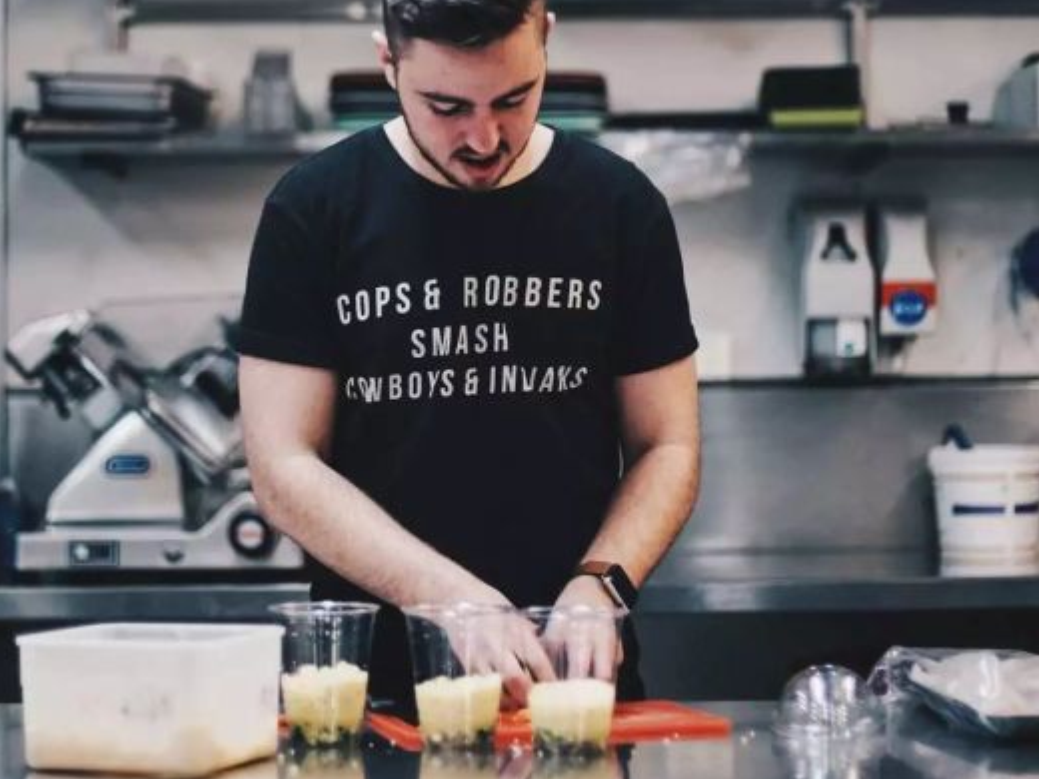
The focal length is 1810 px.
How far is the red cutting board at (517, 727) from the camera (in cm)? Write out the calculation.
Opposite edges: (374, 734), (728, 720)
True size ≈ 30.1 cm
Size in the image = √((728 - 374)² + (734 - 720)²) = 354 px
Depth = focal length × true size / size in the image = 1810 × 30.1 / 354 = 153.9 cm
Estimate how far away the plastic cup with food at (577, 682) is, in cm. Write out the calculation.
Opposite edges: (574, 606), (574, 755)
True size ≈ 11.6 cm
Size in the image = 755 - 606 = 149 px
Depth = focal length × true size / size in the image = 1810 × 11.6 / 149 = 140.9 cm
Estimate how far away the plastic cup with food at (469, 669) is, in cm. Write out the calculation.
Opposite edges: (462, 604), (462, 749)
True size ≈ 11.4 cm
Size in the image = 749 - 604 = 145 px
Depth = focal length × true size / size in the image = 1810 × 11.4 / 145 = 142.3 cm
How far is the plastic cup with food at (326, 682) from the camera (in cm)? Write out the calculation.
Opposite edges: (325, 600), (325, 746)
True size ≈ 11.8 cm
Size in the image = 746 - 600 = 146 px
Depth = focal length × true size / size in the image = 1810 × 11.8 / 146 = 146.3 cm
